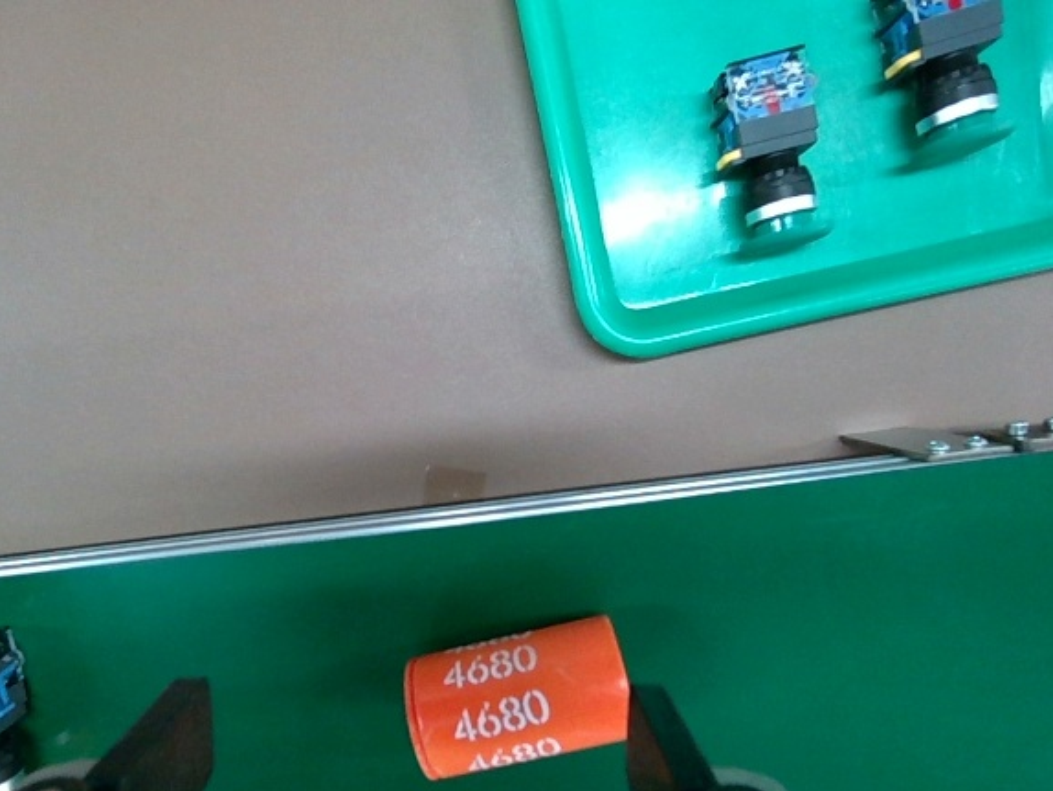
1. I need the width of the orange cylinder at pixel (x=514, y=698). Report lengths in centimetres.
4.4
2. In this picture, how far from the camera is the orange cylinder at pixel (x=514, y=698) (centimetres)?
25.2
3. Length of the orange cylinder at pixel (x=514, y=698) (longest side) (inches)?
3.1
